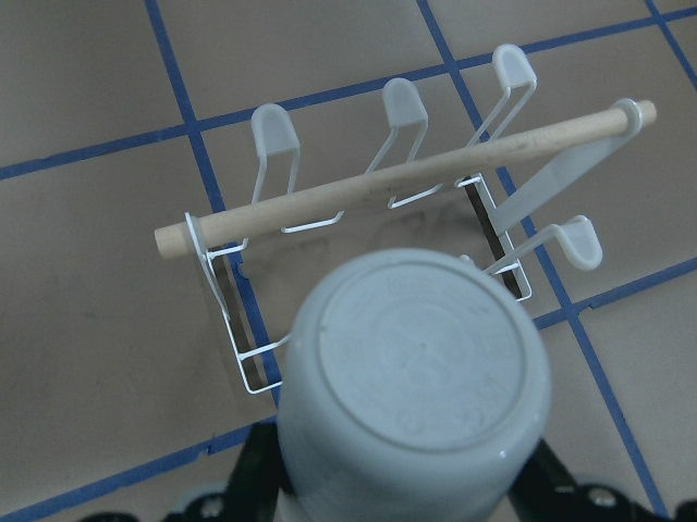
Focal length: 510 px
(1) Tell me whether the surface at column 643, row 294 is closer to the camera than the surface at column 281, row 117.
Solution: no
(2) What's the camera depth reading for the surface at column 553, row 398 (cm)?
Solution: about 38.4 centimeters
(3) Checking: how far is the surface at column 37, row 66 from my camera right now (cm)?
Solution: about 40.0 centimeters
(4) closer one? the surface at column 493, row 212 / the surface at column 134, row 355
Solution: the surface at column 134, row 355
